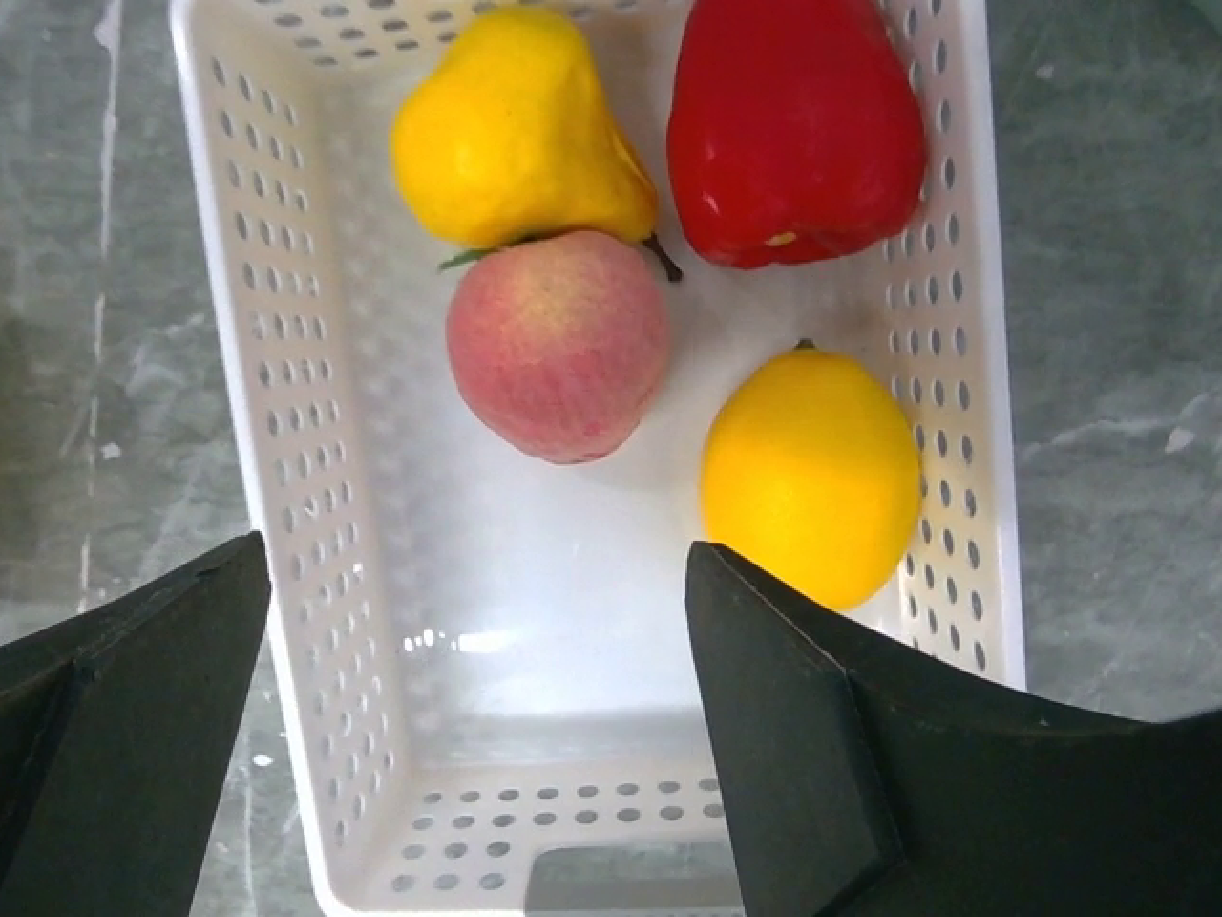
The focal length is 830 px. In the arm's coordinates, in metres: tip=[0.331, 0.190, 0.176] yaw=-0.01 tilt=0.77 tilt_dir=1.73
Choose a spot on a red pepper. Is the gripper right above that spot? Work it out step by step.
Red pepper: at (795, 115)
Where the gripper would land: (555, 469)
Gap right in the image ≈ 0.068 m
Gap up in the image ≈ 0.102 m
Image right, in the arm's axes = (cos(yaw), sin(yaw)) = (cos(-0.01), sin(-0.01)) = (1.000, -0.010)
Image up, in the arm's axes = (-sin(yaw), cos(yaw)) = (0.010, 1.000)
Move = gap right · image right + gap up · image up = 0.068 · (1.000, -0.010) + 0.102 · (0.010, 1.000) = (0.069, 0.101) m
Target = tip + move = (0.331, 0.190) + (0.069, 0.101) = (0.400, 0.291) m
Length of the move = √(0.069² + 0.101²) = 0.122 m
Lined up (within 0.02 m)? 0.122 ≥ 0.02, so no
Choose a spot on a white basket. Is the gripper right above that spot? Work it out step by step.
White basket: at (497, 736)
Where the gripper would land: (555, 469)
Gap right in the image ≈ -0.026 m
Gap up in the image ≈ -0.112 m
Image right, in the arm's axes = (cos(yaw), sin(yaw)) = (cos(-0.01), sin(-0.01)) = (1.000, -0.010)
Image up, in the arm's axes = (-sin(yaw), cos(yaw)) = (0.010, 1.000)
Move = gap right · image right + gap up · image up = -0.026 · (1.000, -0.010) + (-0.112) · (0.010, 1.000) = (-0.027, -0.112) m
Target = tip + move = (0.331, 0.190) + (-0.027, -0.112) = (0.304, 0.078) m
Length of the move = √((-0.027)² + (-0.112)²) = 0.115 m
Lined up (within 0.02 m)? 0.115 ≥ 0.02, so no
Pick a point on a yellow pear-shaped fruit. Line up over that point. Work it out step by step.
Yellow pear-shaped fruit: at (520, 167)
Where the gripper would land: (555, 469)
Gap right in the image ≈ -0.008 m
Gap up in the image ≈ 0.092 m
Image right, in the arm's axes = (cos(yaw), sin(yaw)) = (cos(-0.01), sin(-0.01)) = (1.000, -0.010)
Image up, in the arm's axes = (-sin(yaw), cos(yaw)) = (0.010, 1.000)
Move = gap right · image right + gap up · image up = -0.008 · (1.000, -0.010) + 0.092 · (0.010, 1.000) = (-0.007, 0.092) m
Target = tip + move = (0.331, 0.190) + (-0.007, 0.092) = (0.324, 0.282) m
Length of the move = √((-0.007)² + 0.092²) = 0.092 m
Lined up before the move (within 0.02 m)? 0.092 ≥ 0.02, so no
